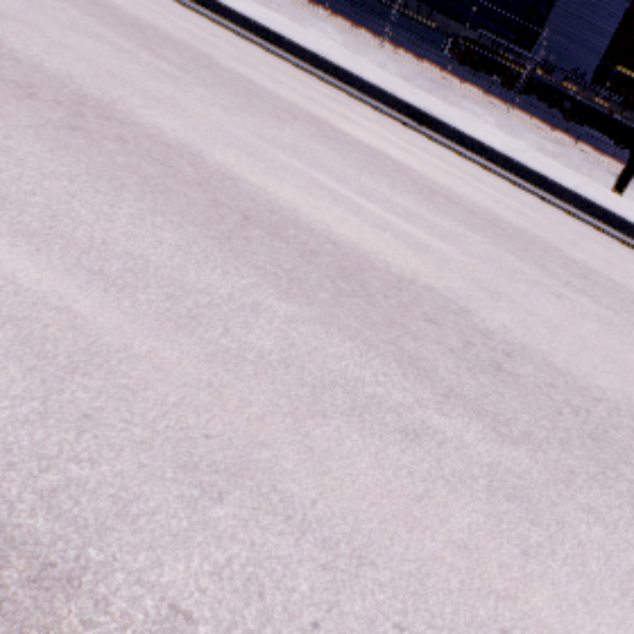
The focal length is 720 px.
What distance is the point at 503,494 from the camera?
307 centimetres

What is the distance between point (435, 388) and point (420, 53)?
20.7 m

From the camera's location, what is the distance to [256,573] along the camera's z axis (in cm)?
213

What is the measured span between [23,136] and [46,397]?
2696 millimetres

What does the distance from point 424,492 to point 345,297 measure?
1809mm

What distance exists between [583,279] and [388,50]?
53.7 ft

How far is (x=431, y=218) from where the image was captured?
23.5 ft

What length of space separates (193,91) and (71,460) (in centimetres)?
610

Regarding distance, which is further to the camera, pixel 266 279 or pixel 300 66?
pixel 300 66

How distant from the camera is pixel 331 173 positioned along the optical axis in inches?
281

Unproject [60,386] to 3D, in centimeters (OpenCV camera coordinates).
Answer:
(-90, 27, 265)

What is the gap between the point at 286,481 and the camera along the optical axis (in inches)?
103

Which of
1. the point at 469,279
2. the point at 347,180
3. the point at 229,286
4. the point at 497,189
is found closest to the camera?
the point at 229,286

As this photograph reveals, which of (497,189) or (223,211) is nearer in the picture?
(223,211)

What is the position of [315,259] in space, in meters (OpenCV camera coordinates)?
(0.01, -0.33, 4.87)

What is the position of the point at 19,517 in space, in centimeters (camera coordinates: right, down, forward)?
(-82, 57, 203)

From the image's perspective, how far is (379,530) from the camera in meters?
2.53

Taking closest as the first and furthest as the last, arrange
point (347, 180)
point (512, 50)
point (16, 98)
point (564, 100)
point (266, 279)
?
point (266, 279) < point (16, 98) < point (347, 180) < point (564, 100) < point (512, 50)

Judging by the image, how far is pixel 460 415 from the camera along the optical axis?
3.62 m

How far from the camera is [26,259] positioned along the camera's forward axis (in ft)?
11.2

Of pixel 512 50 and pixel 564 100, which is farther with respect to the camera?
pixel 512 50

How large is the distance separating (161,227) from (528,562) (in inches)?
109

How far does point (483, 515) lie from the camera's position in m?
2.86
